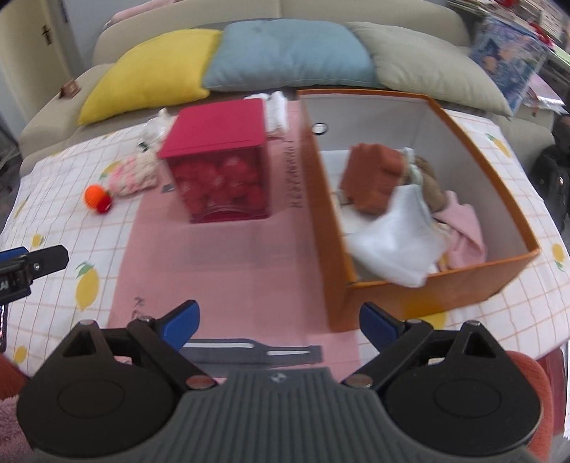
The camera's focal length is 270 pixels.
How far apart are the point at (175,408) and the point at (435,350) in real space, point to point?
A. 15.1 cm B. 7.5 cm
=> B
Of the two, the point at (435,350) and the point at (175,408), which is closest to the camera?
A. the point at (435,350) B. the point at (175,408)
=> B
What distance separates the point at (332,332) from the camera?
A. 26.7 cm B. 12.5 cm C. 57.1 cm
=> A
